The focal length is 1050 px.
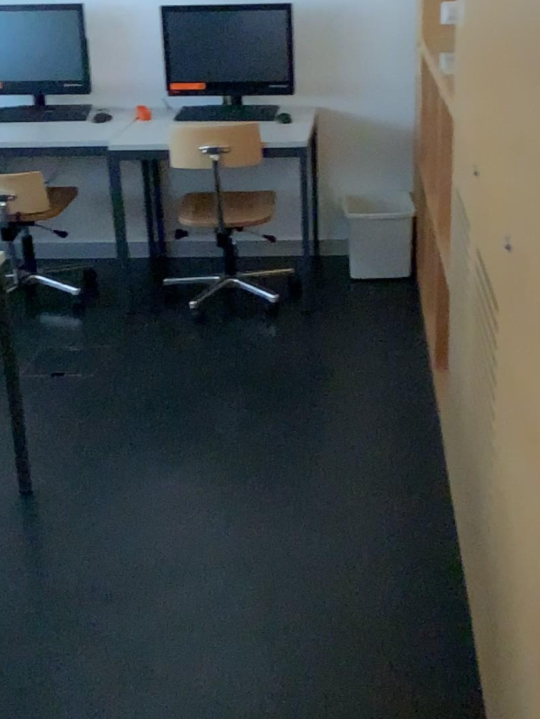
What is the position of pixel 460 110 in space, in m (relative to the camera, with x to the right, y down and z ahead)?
(0.41, -0.54, 2.23)

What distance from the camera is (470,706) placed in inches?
86.6

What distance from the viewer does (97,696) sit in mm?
2299

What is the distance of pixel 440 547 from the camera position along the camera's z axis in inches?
108

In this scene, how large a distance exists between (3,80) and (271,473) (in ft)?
8.14

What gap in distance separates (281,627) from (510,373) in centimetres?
92

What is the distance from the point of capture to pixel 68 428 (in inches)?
137

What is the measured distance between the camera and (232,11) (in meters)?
4.55

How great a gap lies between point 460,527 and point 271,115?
2.61 m

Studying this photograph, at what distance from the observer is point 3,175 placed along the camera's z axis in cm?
459

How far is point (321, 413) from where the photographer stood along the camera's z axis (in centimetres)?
351

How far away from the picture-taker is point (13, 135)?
4.35 m

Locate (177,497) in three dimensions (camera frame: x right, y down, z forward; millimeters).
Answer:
(-263, 394, 3049)

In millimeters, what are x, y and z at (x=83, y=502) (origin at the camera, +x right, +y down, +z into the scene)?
(-530, 406, 3044)

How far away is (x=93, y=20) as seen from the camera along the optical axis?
4.78 metres
